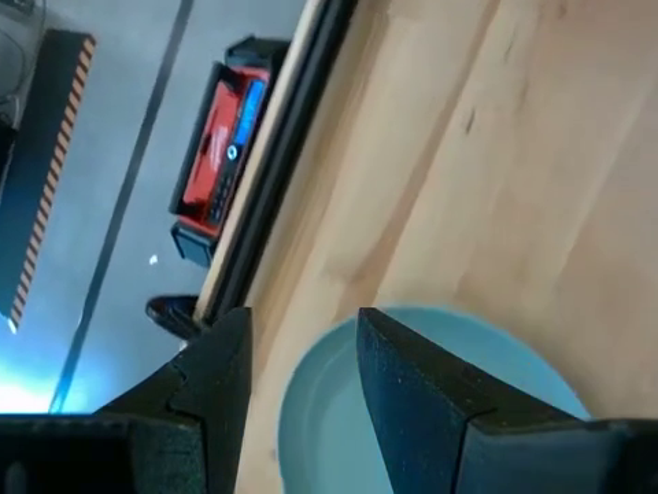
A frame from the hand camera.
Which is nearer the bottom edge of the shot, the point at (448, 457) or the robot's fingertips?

the point at (448, 457)

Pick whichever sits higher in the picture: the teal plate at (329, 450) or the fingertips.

the fingertips

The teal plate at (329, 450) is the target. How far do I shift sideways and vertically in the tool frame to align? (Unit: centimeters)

2.9 cm to the right, then 17.2 cm down

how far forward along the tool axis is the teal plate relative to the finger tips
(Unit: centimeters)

13.7 cm

